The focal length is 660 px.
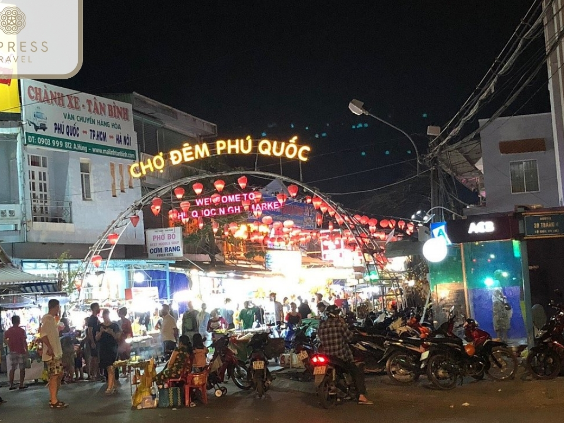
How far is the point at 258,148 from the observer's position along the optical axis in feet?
65.4

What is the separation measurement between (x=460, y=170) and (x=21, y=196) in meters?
19.9

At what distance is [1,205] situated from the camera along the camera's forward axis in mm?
21660

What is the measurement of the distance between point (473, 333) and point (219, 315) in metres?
12.2

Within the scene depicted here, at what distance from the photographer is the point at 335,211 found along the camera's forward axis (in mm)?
21935

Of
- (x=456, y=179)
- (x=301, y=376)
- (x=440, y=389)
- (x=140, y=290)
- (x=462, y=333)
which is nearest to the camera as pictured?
(x=440, y=389)

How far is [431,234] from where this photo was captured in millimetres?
17248

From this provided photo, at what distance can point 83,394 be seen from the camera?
46.9 ft

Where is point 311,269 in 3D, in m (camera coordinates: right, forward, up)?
(1.45, 32.21, -2.87)

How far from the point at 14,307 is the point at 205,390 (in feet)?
34.0

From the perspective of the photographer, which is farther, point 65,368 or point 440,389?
point 65,368

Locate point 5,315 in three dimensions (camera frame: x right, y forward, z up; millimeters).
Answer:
(-8690, 20450, -3276)

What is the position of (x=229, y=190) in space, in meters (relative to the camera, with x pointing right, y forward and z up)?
(-2.81, 34.84, 1.11)

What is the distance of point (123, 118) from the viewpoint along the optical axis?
85.0ft

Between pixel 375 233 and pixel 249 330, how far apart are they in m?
15.0

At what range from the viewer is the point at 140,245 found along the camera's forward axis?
27.3 metres

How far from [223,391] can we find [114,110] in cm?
1569

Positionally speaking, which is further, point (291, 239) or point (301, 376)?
point (291, 239)

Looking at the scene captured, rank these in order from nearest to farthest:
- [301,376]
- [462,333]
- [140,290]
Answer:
[301,376] → [462,333] → [140,290]

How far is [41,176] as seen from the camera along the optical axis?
2311 cm

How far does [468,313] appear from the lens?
18.3 metres

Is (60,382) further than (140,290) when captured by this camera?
No

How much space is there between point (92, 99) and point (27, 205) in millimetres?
4918
